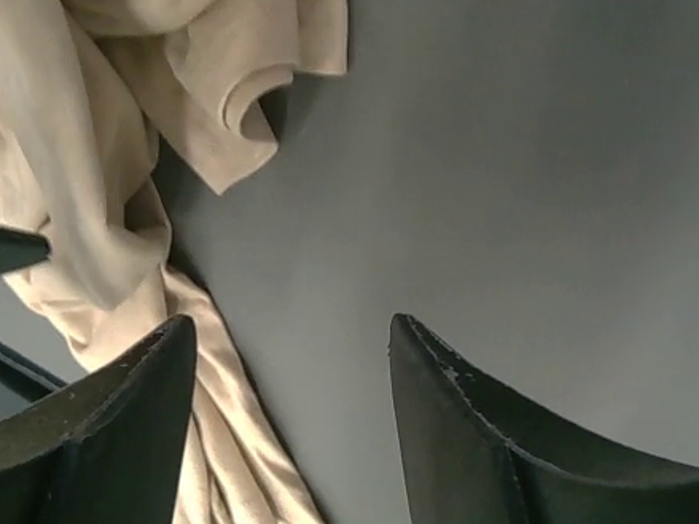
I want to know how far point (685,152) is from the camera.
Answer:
Approximately 160 millimetres
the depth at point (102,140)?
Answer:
Approximately 204 millimetres
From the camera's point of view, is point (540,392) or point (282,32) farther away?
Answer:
Point (540,392)
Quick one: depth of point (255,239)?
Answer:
Approximately 242 millimetres
